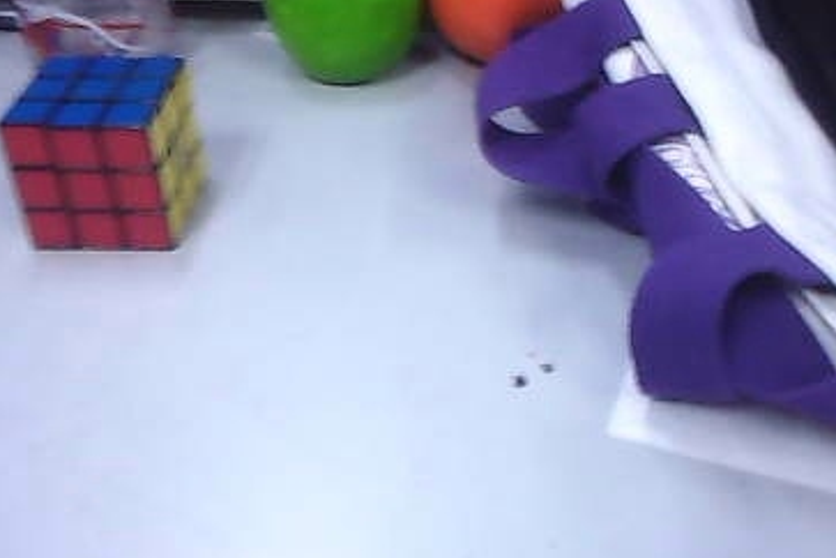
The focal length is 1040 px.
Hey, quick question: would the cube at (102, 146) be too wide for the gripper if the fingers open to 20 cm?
no
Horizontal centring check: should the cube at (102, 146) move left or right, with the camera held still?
right
